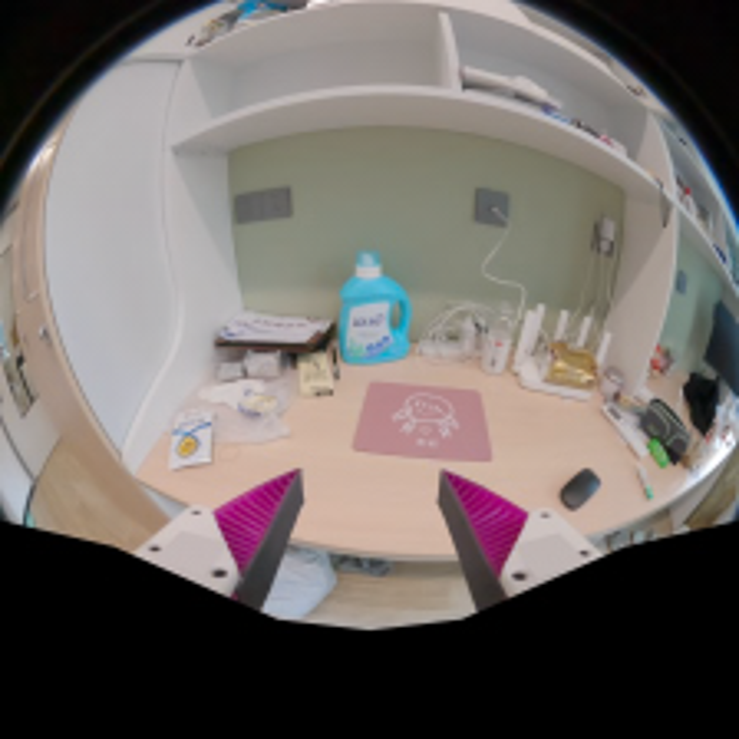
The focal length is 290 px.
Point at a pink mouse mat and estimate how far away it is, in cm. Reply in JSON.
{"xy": [420, 417], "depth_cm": 58.0}
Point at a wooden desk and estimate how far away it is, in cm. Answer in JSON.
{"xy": [348, 496], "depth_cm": 42.8}
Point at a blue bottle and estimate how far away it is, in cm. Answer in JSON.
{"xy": [374, 311], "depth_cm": 66.6}
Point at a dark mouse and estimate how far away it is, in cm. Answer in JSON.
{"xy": [582, 489], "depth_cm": 37.4}
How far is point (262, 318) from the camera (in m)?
0.80
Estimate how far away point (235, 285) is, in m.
0.78
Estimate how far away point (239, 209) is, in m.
0.66
